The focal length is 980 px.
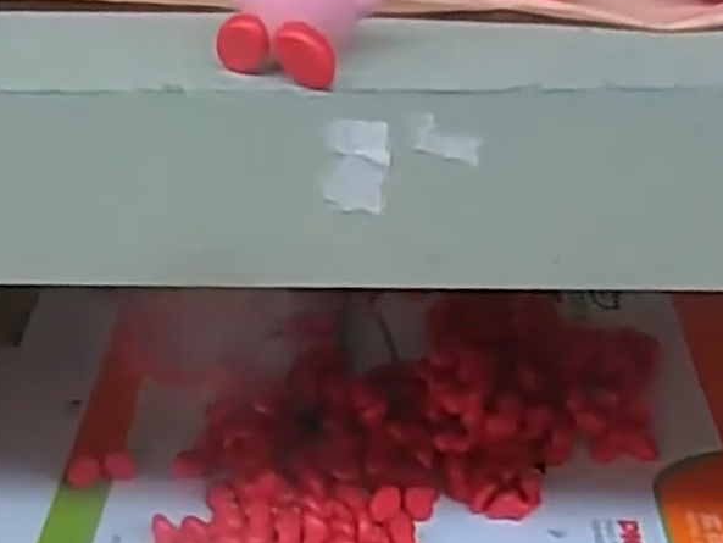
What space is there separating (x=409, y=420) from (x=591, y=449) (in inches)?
3.63

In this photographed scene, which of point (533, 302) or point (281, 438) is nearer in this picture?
point (281, 438)

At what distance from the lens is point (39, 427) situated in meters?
0.498

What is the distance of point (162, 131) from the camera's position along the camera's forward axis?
23.9cm

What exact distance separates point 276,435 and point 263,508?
0.040 m

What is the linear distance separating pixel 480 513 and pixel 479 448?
0.032 m

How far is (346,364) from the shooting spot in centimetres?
54.5

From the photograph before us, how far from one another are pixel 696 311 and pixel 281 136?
40.2 cm

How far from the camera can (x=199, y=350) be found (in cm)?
53.6

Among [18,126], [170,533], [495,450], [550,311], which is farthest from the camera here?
[550,311]

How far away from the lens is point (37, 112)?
234 millimetres

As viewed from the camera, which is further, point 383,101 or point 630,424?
point 630,424

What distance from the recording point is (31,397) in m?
0.511

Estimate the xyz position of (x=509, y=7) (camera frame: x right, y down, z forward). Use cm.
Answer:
(3.9, -7.1, 26.5)

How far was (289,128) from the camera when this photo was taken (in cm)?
24.2

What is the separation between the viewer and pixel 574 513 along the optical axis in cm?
46.7

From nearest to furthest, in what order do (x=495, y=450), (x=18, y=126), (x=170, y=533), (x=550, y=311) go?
1. (x=18, y=126)
2. (x=170, y=533)
3. (x=495, y=450)
4. (x=550, y=311)

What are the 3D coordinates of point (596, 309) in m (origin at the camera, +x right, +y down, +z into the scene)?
(0.137, 0.022, 0.583)

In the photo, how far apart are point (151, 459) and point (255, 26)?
30.2 cm

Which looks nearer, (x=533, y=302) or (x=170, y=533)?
(x=170, y=533)

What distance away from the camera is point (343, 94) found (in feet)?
0.779

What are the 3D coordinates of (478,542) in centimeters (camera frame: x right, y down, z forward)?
(5.3, 12.3, 45.3)

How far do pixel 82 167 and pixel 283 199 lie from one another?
0.052m
